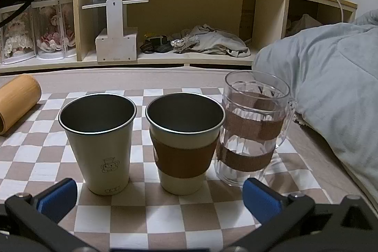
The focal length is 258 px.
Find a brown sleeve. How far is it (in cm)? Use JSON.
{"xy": [184, 148], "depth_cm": 24.9}
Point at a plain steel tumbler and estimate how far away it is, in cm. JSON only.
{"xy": [99, 143], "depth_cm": 24.4}
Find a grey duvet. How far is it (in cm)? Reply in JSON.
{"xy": [363, 98], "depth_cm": 39.2}
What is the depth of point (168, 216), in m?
0.274
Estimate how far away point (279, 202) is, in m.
0.089
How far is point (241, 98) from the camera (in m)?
0.255
